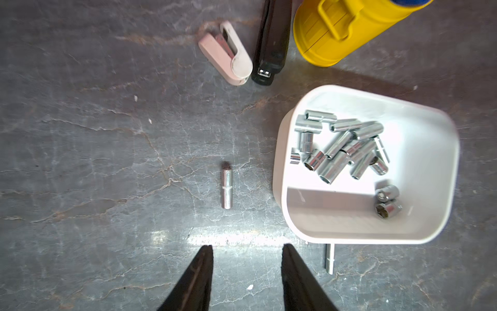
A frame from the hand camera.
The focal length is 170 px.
[request] State the up/down offset of the black stapler seen at <271, 43> from the gripper's pointing line in the end effector's frame. Answer in cm. Return JSON. Positive means up.
[reply] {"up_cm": 10.4}
[request] What is the forward (approach-axis) distance from the jaw tips to the black stapler seen at <271, 43> (cm)? Return JSON.
[reply] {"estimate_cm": 16.5}
[request] Does the black stapler seen at <271, 43> appear on the right-hand side relative to the gripper? Return JSON.
[reply] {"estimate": true}
